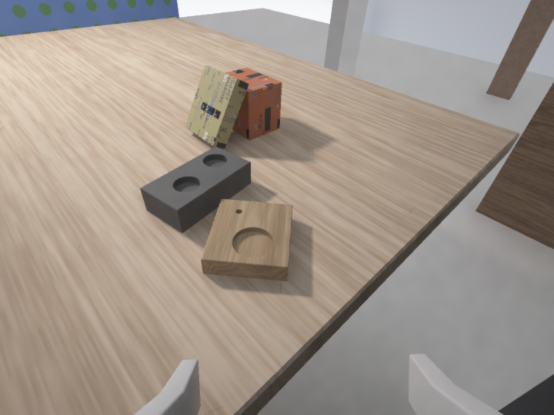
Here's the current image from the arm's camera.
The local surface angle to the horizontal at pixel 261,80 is 0 degrees.
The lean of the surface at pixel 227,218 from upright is 90 degrees.
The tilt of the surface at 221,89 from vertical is 29 degrees.
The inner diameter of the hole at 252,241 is 0.030 meters.
